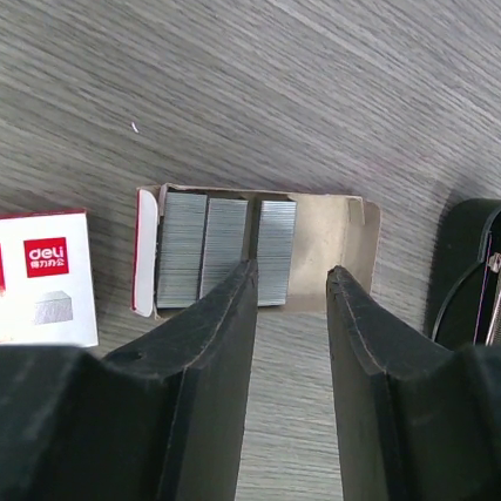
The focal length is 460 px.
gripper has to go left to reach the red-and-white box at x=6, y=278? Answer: yes
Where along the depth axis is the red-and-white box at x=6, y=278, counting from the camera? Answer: 118 mm
